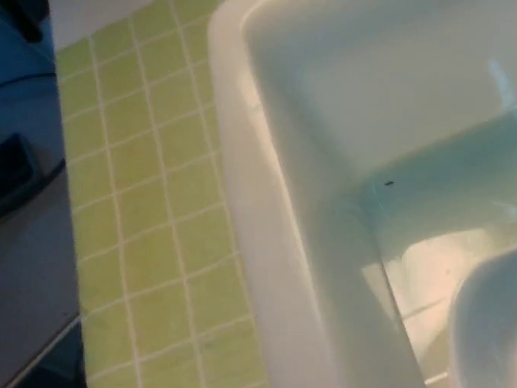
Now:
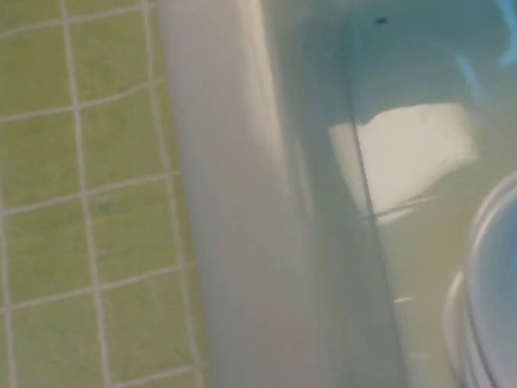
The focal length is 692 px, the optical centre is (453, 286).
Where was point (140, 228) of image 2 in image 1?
[234, 357]
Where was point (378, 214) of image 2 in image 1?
[403, 321]
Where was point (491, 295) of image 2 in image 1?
[467, 363]
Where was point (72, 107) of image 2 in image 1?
[181, 278]
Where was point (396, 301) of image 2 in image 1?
[427, 382]
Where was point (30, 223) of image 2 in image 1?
[158, 365]
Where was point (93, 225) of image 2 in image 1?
[202, 360]
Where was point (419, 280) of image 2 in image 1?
[436, 366]
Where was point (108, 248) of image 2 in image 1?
[213, 375]
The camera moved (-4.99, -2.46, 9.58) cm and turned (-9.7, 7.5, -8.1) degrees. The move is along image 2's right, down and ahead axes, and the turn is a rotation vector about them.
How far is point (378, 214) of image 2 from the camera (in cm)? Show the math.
Same point in image 1: (403, 321)
Lens distortion: small
With the camera's turn undone = (403, 321) rotated by (9.7, -7.5, 8.1) degrees = (314, 189)
Parallax in x = 314 - 378 = -64 px
Pixels from centre = 314 - 453 = -139 px
Depth = (focal length * move right - pixels from centre * move ahead) / parallax = (692 * (-4.99) - (-139) * 9.58) / (-64) = (-3453.08 - (-1331.62)) / (-64) = -2121.46 / (-64) = 33.1 cm
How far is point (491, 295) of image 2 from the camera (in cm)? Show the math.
Same point in image 1: (467, 363)
Lens distortion: small
With the camera's turn undone = (467, 363) rotated by (9.7, -7.5, 8.1) degrees = (374, 241)
Parallax in x = 374 - 491 = -117 px
Pixels from centre = 374 - 453 = -79 px
Depth = (focal length * move right - pixels from centre * move ahead) / parallax = (692 * (-4.99) - (-79) * 9.58) / (-117) = (-3453.08 - (-756.82)) / (-117) = -2696.26 / (-117) = 23.0 cm
